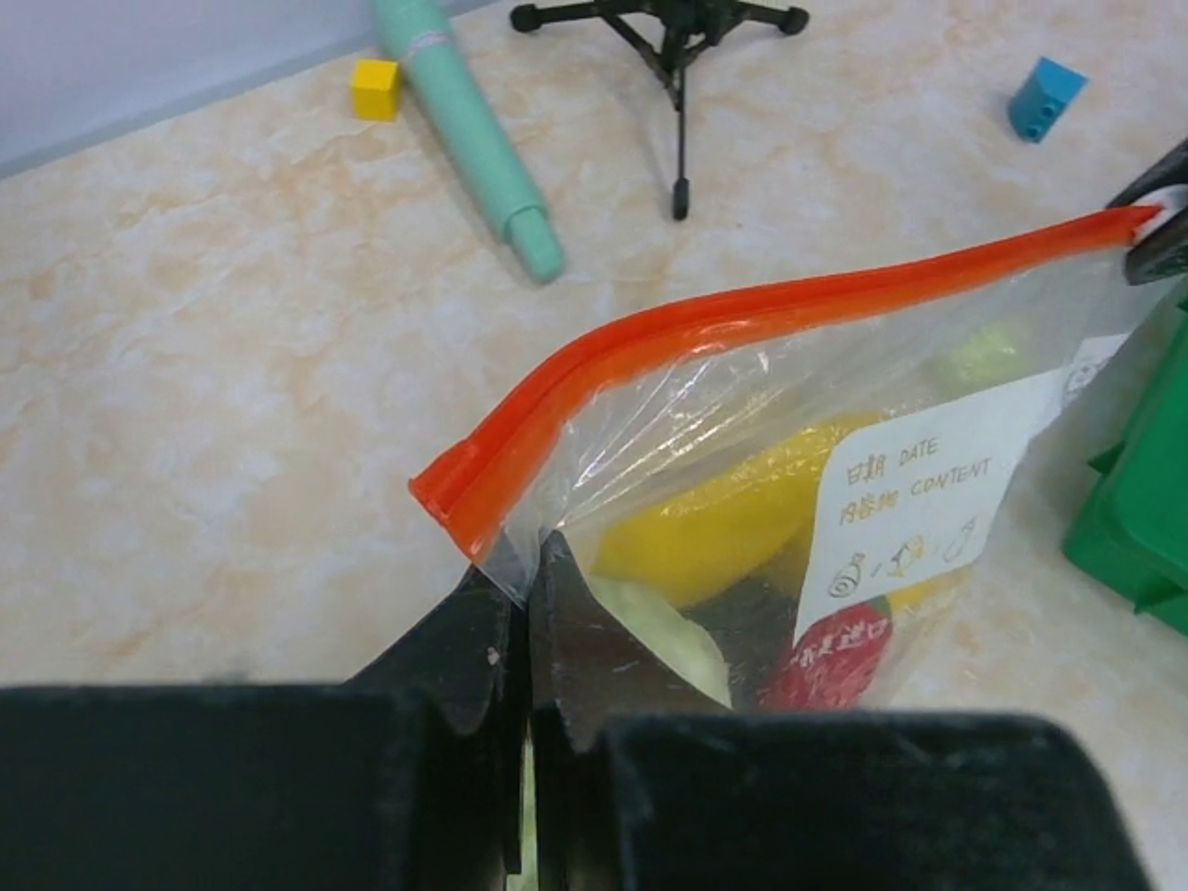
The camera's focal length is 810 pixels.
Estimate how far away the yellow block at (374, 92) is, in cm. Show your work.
Physical size ≈ 3.4 cm
Edge pixels: (374, 60), (374, 119)
Size in the image = 119 - 60 = 59 px
Distance = focal length · physical size / size in the image = 810 · 3.4 / 59 = 46.7 cm
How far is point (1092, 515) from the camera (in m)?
0.357
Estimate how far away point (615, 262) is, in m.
0.460
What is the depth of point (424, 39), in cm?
48.3
